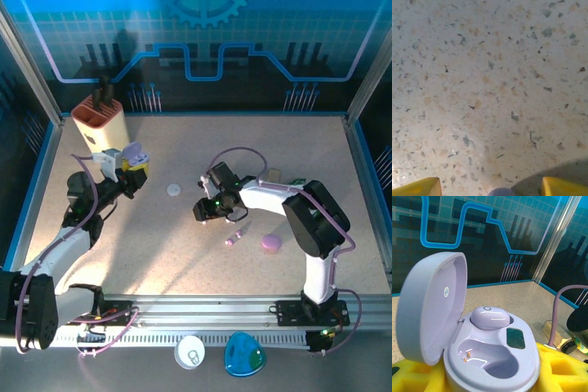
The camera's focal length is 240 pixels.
Question: How much distance separates the camera from the surface at [587, 191]?
Answer: 7.6 centimeters, roughly.

Question: How much distance separates the camera from the table at [474, 43]?
Answer: 10.4 centimeters, roughly.

Question: How much distance separates the camera from the surface at [505, 23]?
Answer: 9.7 centimeters, roughly.

Question: How much distance separates the camera from the surface at [412, 109]?
Answer: 12.2 centimeters, roughly.

Question: How much distance separates the camera from the surface at [425, 123]?
Answer: 11.9 centimeters, roughly.

